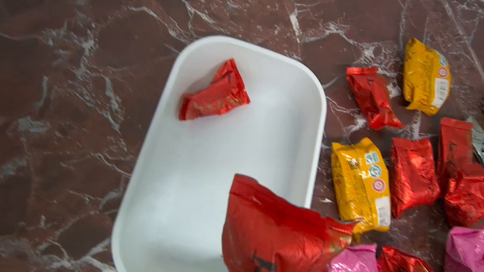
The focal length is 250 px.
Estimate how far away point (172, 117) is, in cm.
26.4
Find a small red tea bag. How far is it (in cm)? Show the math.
Pixel: (413, 176)
Endpoints: (411, 140), (416, 205)
Size in the image = sqrt((416 - 411)**2 + (205 - 140)**2) = 65 px
Actual size ~ 7.8 cm
Distance from the camera = focal length * actual size / size in the image = 250 * 7.8 / 65 = 30.0 cm
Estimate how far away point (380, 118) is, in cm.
31.9
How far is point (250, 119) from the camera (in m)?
0.318
